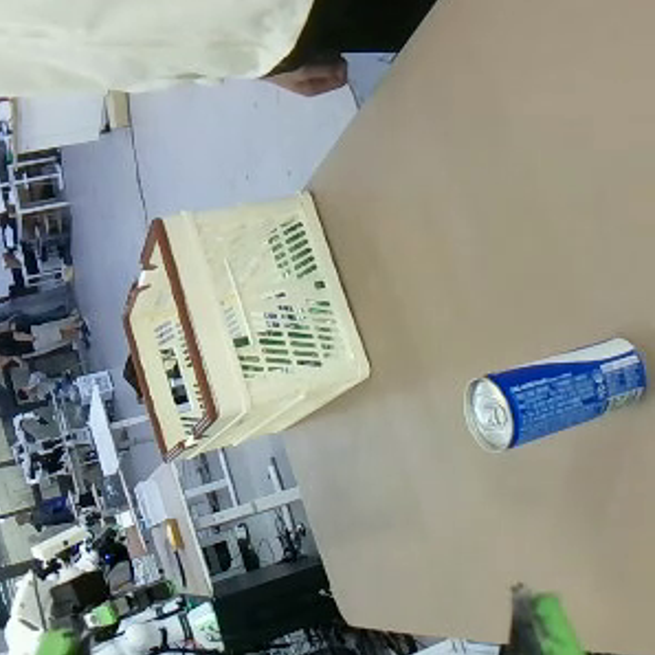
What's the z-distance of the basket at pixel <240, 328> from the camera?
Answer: 91.0cm
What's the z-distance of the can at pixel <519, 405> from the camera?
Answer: 52.4cm
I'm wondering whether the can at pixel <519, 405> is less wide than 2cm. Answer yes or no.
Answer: no
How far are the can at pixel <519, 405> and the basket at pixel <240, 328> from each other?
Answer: 45.5cm
